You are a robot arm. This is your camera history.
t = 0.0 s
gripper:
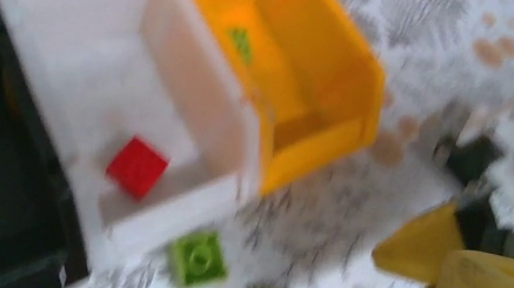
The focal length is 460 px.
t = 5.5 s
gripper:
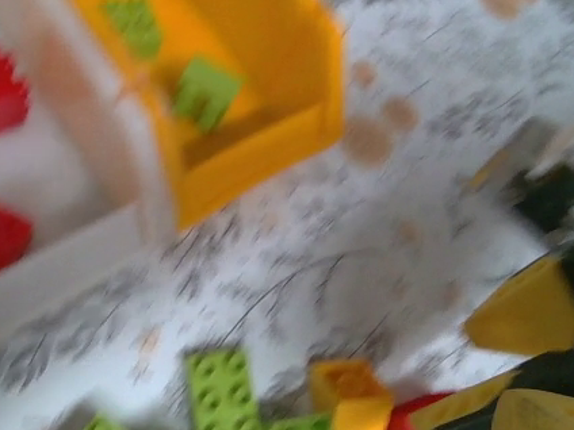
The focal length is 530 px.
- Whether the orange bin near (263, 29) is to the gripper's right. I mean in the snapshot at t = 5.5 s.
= Yes.
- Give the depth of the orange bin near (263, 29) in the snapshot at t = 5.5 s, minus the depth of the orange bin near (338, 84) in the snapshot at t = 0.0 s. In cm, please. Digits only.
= -6.6
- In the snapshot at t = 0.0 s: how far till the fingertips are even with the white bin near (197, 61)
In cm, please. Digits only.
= 22.2
